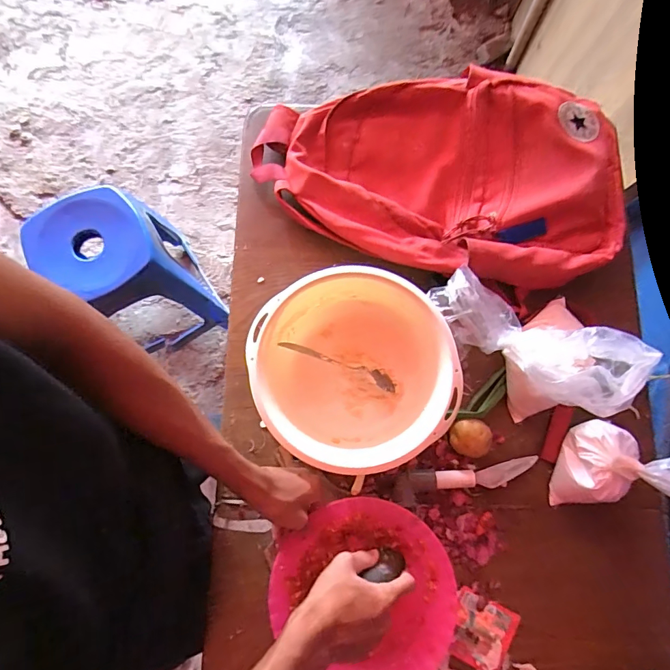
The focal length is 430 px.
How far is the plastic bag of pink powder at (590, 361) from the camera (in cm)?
54.2
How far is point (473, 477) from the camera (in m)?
0.560
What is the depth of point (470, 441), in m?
0.553
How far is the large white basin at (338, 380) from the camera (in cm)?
55.9
